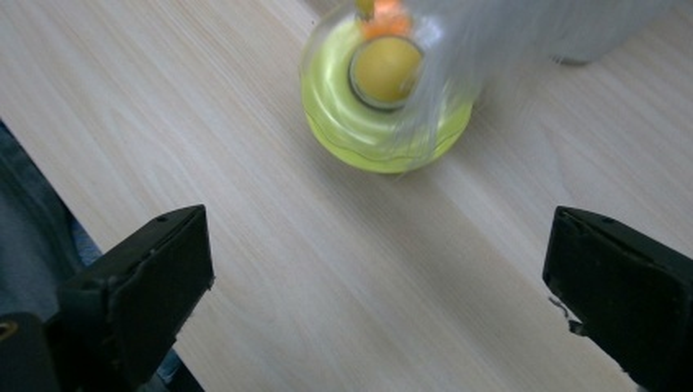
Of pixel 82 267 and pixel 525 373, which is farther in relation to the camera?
pixel 82 267

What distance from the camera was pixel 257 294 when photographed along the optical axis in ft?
0.709

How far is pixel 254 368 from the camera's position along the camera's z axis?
21.3 cm

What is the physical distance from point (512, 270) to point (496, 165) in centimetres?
6.1

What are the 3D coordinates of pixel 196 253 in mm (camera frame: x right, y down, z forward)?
(-35, 14, 84)

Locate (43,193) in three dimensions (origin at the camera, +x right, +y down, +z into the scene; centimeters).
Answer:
(-22.0, -0.1, 25.6)

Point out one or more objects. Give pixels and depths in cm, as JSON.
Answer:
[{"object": "toy", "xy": [384, 90], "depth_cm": 15.7}]

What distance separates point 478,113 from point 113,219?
0.791ft

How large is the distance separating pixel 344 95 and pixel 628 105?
168 mm

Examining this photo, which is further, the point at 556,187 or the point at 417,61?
the point at 556,187

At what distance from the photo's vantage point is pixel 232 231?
221mm

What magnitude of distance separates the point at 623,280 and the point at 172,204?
0.754ft

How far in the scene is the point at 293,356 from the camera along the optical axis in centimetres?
21.1

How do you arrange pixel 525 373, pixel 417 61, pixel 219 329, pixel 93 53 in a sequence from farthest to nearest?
pixel 93 53, pixel 219 329, pixel 525 373, pixel 417 61

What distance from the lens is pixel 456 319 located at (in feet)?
0.665

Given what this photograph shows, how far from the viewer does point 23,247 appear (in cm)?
23.8

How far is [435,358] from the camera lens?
0.663 feet

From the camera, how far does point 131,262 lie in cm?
6.5
